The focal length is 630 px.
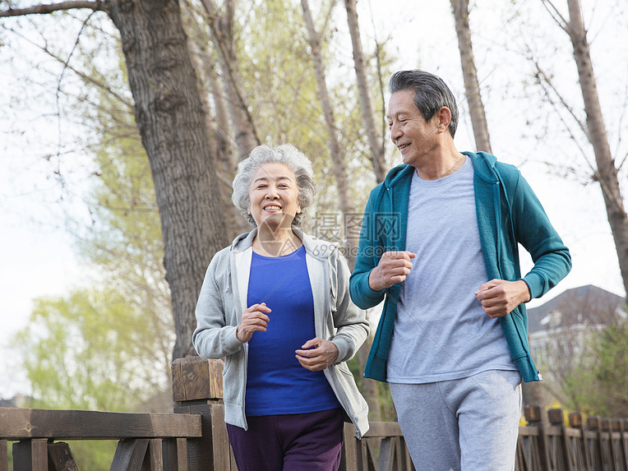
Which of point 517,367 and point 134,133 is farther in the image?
point 134,133

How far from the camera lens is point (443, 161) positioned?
7.01ft

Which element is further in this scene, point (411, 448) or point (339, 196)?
point (339, 196)

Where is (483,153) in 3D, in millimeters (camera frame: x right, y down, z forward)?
(592, -287, 2184)

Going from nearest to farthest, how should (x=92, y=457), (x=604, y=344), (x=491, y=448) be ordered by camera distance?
1. (x=491, y=448)
2. (x=604, y=344)
3. (x=92, y=457)

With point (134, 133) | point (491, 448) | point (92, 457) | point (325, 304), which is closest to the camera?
point (491, 448)

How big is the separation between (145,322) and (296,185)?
17.6 metres

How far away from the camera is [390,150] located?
9.99 m

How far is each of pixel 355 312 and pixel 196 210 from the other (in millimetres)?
2897

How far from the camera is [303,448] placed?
7.22 feet

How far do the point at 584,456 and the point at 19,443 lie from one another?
292 inches

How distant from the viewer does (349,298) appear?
247cm

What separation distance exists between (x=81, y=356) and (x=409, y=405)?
70.8 feet

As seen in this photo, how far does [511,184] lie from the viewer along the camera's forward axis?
2.04 meters

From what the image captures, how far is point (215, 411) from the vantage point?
2831mm

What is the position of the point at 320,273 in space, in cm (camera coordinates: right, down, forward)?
(2, 14, 240)

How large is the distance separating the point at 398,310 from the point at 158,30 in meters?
4.05

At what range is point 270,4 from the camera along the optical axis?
9.79 m

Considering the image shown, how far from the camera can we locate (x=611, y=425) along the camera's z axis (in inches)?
384

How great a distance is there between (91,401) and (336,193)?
47.4ft

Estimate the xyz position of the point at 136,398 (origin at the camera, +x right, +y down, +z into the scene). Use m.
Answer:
(-5.75, 5.26, 20.52)

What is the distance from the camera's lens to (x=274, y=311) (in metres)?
2.32

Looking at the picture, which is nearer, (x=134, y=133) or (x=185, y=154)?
(x=185, y=154)
